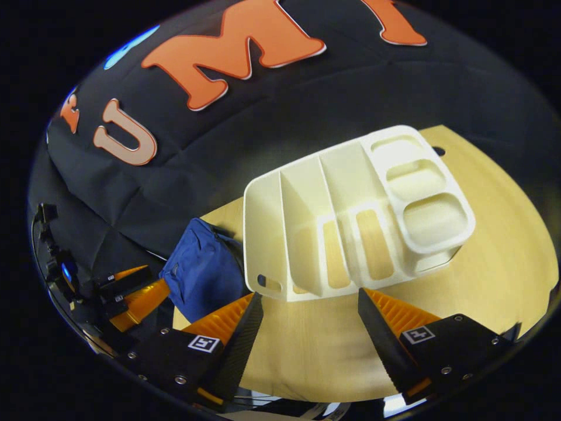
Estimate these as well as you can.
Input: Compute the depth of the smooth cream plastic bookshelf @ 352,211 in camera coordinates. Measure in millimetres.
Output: The depth is 406 mm.
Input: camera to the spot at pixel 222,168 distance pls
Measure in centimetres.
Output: Roughly 54.8 cm.
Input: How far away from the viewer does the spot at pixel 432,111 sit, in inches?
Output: The camera is 14.9 in from the spot at pixel 432,111.
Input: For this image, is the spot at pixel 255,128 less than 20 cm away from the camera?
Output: No
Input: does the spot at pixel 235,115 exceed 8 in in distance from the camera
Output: Yes
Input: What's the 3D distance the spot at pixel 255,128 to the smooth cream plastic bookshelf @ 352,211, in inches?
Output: It's about 13.4 in.
